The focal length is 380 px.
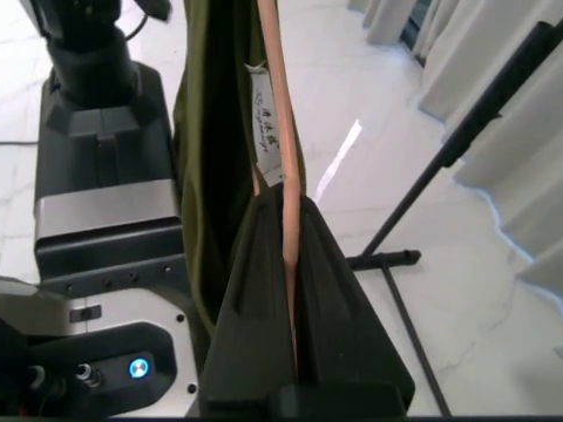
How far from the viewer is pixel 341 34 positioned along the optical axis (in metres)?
1.928

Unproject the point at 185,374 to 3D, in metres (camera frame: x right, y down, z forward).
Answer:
(-0.080, 0.137, 0.307)

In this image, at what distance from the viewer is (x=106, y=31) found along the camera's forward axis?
0.386m

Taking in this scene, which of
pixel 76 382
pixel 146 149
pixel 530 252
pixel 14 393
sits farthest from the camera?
pixel 530 252

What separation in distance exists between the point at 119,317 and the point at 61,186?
0.513 ft

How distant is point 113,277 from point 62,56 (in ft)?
0.798

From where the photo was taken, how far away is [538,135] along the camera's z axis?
125.2cm

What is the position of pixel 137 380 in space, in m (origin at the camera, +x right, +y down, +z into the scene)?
(-0.123, 0.145, 0.311)

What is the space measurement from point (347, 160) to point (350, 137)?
4.80 inches

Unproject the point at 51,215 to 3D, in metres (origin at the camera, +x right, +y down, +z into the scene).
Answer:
(-0.229, 0.004, 0.353)

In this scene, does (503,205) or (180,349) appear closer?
(180,349)

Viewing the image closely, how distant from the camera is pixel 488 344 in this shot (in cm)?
110.9

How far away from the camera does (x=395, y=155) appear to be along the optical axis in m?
1.489

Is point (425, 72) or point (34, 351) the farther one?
point (425, 72)

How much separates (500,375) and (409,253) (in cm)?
39.4

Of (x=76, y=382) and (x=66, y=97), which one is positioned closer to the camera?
(x=76, y=382)

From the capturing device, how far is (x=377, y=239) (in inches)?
40.94

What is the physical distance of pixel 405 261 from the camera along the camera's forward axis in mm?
1187

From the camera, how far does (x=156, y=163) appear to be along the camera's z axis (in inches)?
16.28

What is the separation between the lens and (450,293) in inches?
46.57

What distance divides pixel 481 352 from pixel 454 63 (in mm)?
1052

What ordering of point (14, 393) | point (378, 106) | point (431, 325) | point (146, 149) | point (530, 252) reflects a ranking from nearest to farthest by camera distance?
point (14, 393) → point (146, 149) → point (431, 325) → point (530, 252) → point (378, 106)

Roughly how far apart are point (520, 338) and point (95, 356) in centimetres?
121.0
